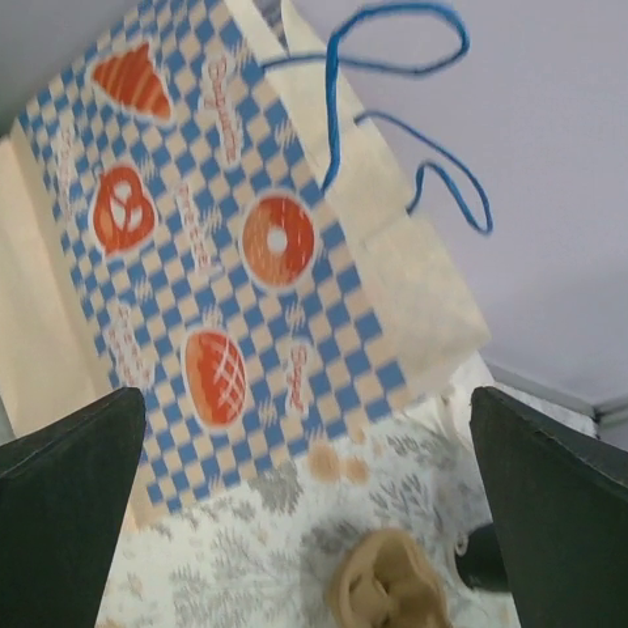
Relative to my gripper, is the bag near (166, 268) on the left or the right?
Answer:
left
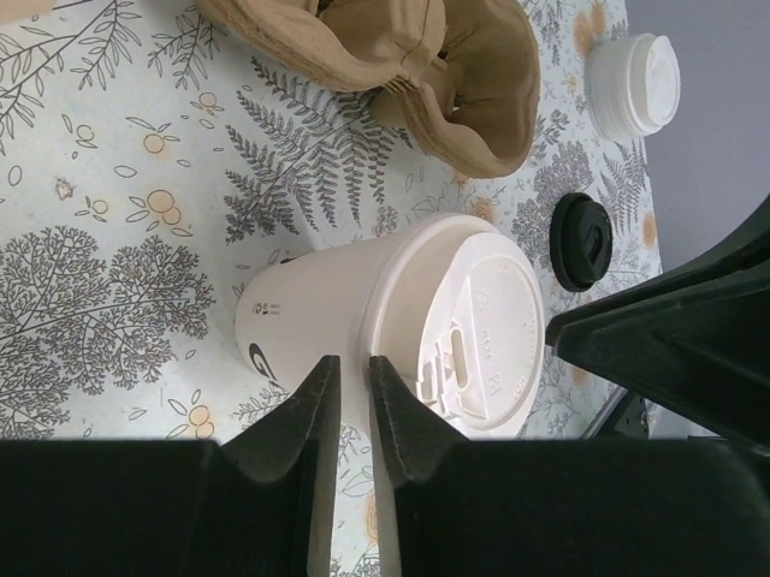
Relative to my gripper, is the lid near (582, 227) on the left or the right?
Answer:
right
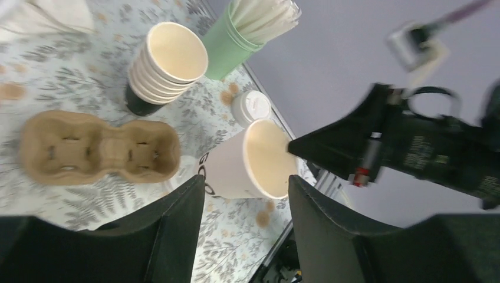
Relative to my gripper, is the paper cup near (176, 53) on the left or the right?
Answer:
left
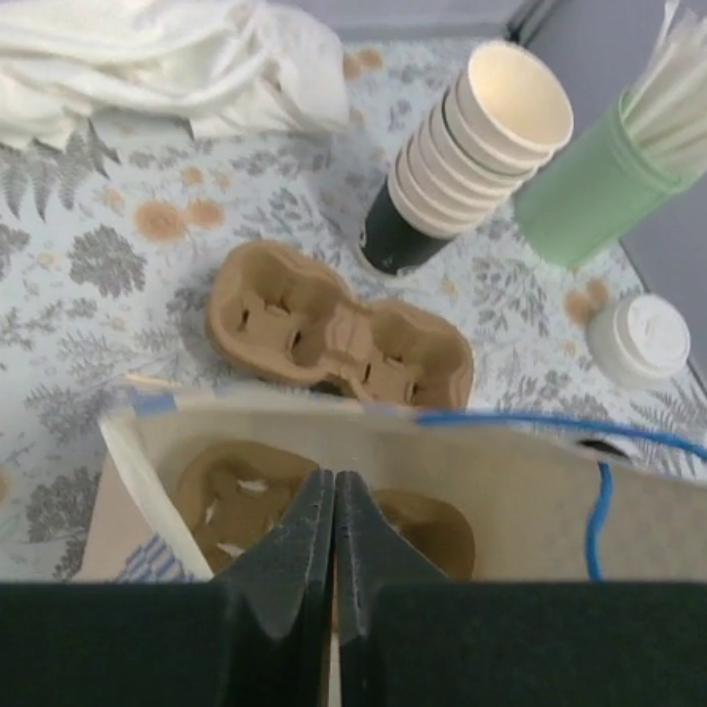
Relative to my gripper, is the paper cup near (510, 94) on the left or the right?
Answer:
right
